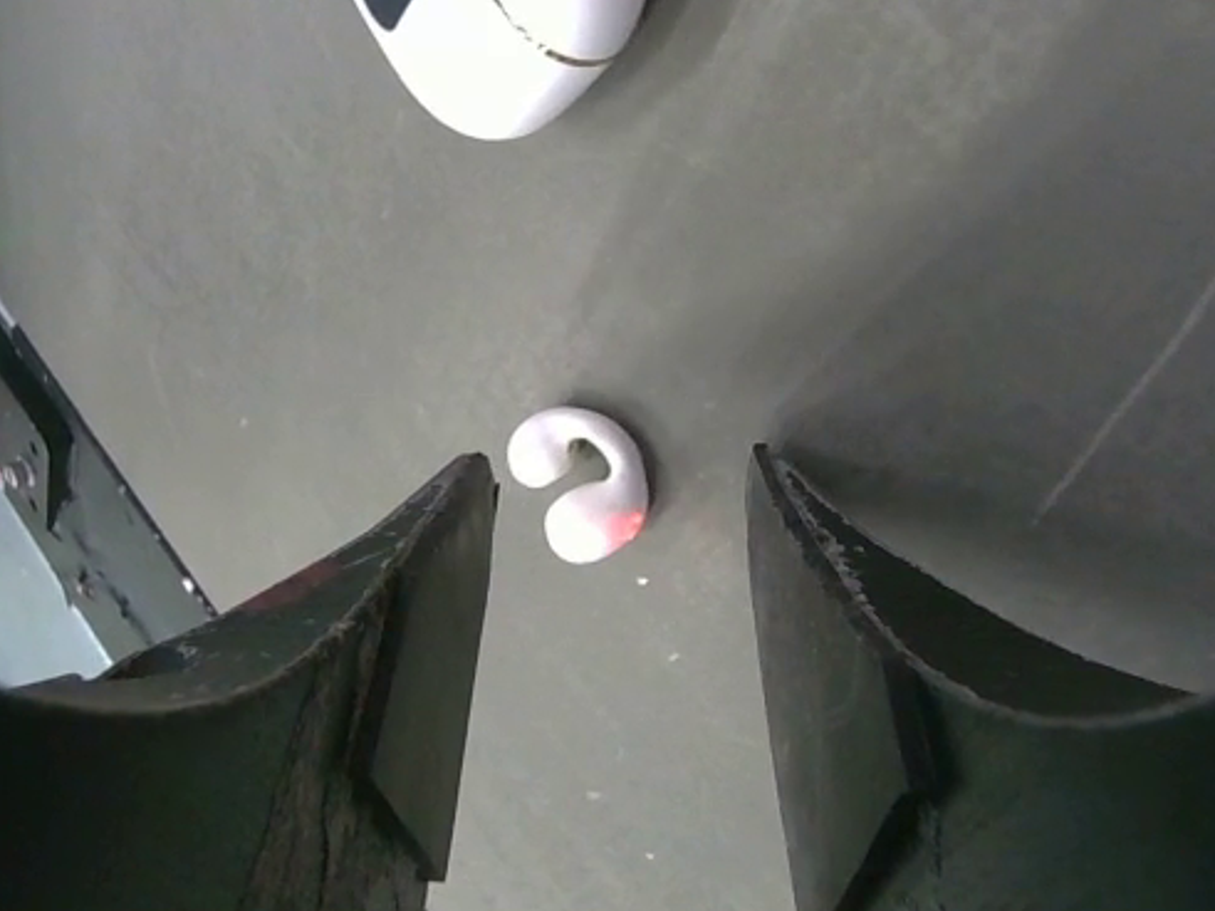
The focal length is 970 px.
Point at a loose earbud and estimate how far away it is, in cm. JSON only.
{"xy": [580, 498], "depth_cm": 16.6}
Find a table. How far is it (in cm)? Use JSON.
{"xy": [968, 112], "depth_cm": 11.3}
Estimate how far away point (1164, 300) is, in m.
0.106
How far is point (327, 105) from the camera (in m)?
0.193
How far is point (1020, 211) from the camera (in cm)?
11.3
